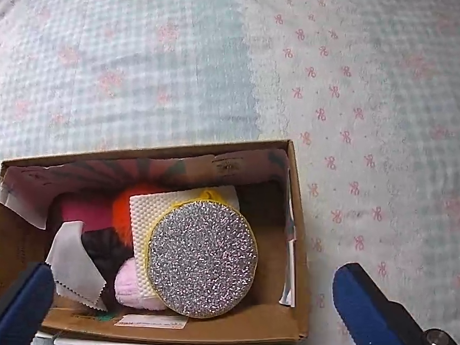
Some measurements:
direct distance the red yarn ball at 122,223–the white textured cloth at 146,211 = 34mm
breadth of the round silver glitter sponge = 103mm
